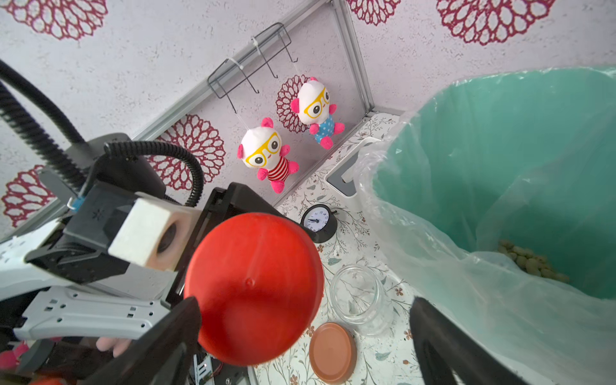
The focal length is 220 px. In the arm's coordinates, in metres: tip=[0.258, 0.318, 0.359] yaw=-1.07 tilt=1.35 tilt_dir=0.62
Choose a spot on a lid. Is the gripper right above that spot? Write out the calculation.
Lid: pixel (332, 352)
Spot straight below the gripper: (307, 311)
Offset right in the picture: about -0.121 m (measured in the arm's xy plane; from this camera angle, the point appears right of the landing spot)
Offset up in the picture: about 0.068 m (measured in the arm's xy plane; from this camera angle, the point appears below the landing spot)
Picture right, in the arm's axes = (cos(yaw), sin(yaw)) = (cos(-1.07), sin(-1.07)) = (0.480, -0.877)
Picture up, in the arm's axes = (-sin(yaw), cos(yaw)) = (0.877, 0.480)
Move = offset right * picture right + offset up * picture up = -0.121 * (0.480, -0.877) + 0.068 * (0.877, 0.480) = (0.002, 0.139) m
New position = tip + move = (0.258, 0.318) + (0.002, 0.139) = (0.260, 0.457) m
Length of the move = sqrt(0.002^2 + 0.139^2) = 0.139 m
Lined up (within 0.02 m)? 0.139 >= 0.02, so no
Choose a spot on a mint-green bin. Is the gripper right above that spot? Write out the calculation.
Mint-green bin: pixel (495, 166)
Spot straight below the gripper: (307, 311)
Offset right in the picture: about 0.198 m
Offset up in the picture: about 0.211 m
Picture right, in the arm's axes = (cos(yaw), sin(yaw)) = (cos(-1.07), sin(-1.07)) = (0.480, -0.877)
Picture up, in the arm's axes = (-sin(yaw), cos(yaw)) = (0.877, 0.480)
Move = offset right * picture right + offset up * picture up = 0.198 * (0.480, -0.877) + 0.211 * (0.877, 0.480) = (0.280, -0.072) m
New position = tip + move = (0.258, 0.318) + (0.280, -0.072) = (0.538, 0.246) m
Length of the move = sqrt(0.280^2 + (-0.072)^2) = 0.289 m
Lined up (within 0.02 m)? 0.289 >= 0.02, so no
